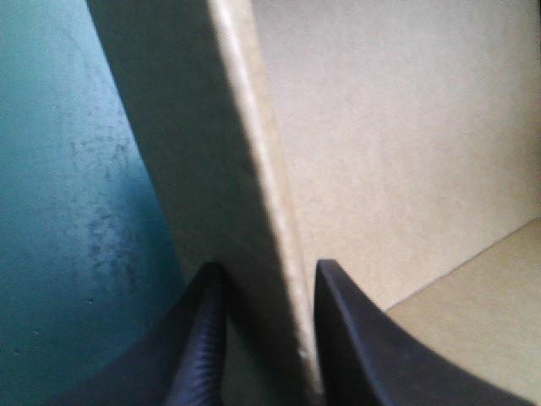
Prompt: Work out how far point (24,381) is from the camera's viewpoint. I need it in mm.
Response: It's about 229 mm away.

Prompt: Distance of point (266,317) from the lens in mm?
Response: Its depth is about 105 mm.

Prompt: Distance of point (216,237) from the lens in mm?
Response: 113 mm or so.

Prompt: how far between point (24,381) and point (62,328)
I need it in mm.
Response: Roughly 31 mm in a straight line.

Prompt: How far apart are point (267,191) and point (323,327) in real space, point to point in mm?
Response: Around 41 mm.

